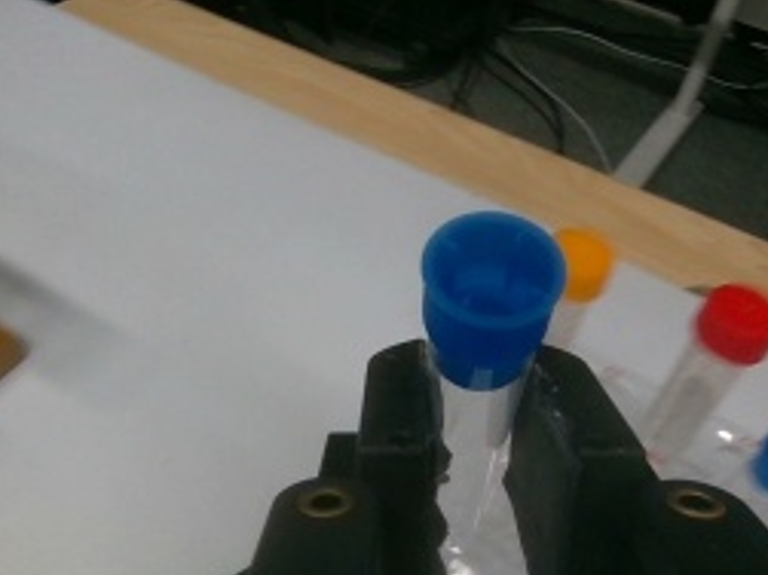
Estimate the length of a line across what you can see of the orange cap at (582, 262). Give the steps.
True span ~ 2.1 cm
Endpoints: (582, 230), (582, 301)
Span in pixels = 301 - 230 = 71 px
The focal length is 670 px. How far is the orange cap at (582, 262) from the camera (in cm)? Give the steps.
Depth = focal length * true span / span in pixels = 670 * 2.1 / 71 = 19.8 cm
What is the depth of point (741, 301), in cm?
17.4
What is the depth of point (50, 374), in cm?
29.4
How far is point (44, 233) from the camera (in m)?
0.347
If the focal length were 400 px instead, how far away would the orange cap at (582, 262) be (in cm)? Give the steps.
Depth = focal length * true span / span in pixels = 400 * 2.1 / 71 = 11.8 cm
